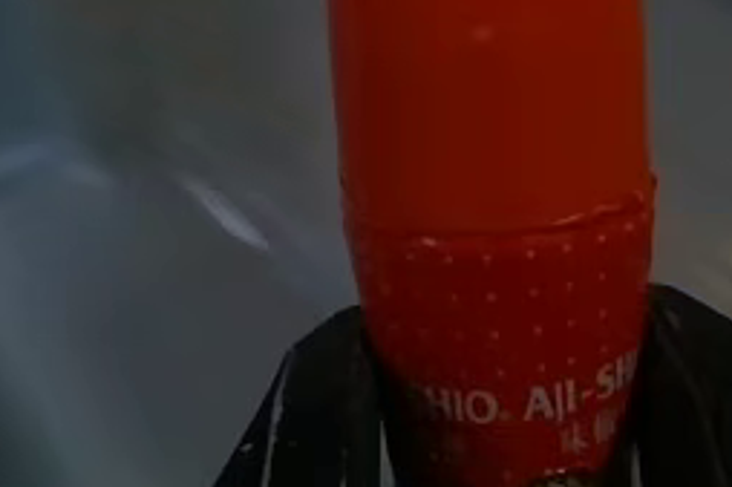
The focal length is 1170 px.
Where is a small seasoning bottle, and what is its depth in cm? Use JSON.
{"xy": [485, 1], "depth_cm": 7.8}
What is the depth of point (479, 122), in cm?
7.9
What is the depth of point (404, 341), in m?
0.085
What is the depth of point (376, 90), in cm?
8.1
